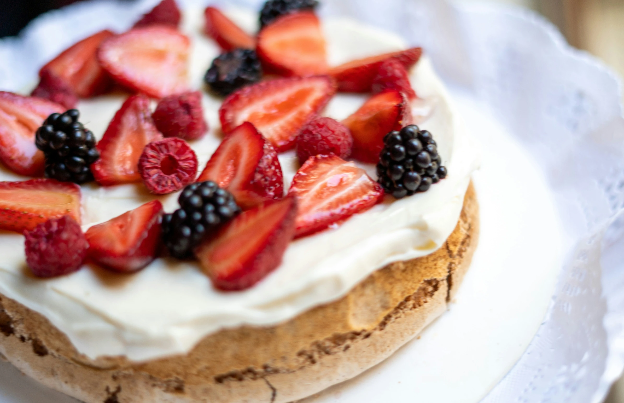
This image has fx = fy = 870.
1. What's the actual width across the raspberry near (55, 247)? A rough figure will do.
2 cm
2. In this picture, how far from the camera is the halved strawberry near (278, 107)?
A: 136 cm
B: 64 cm
C: 30 cm
D: 14 cm
C
3. Let me know the depth of the raspberry near (55, 247).
A: 249 cm
B: 53 cm
C: 25 cm
D: 115 cm
C
4. For the log: distance between the raspberry near (55, 247) and the halved strawberry near (278, 107)?
A: 6 cm
B: 4 cm
C: 10 cm
C
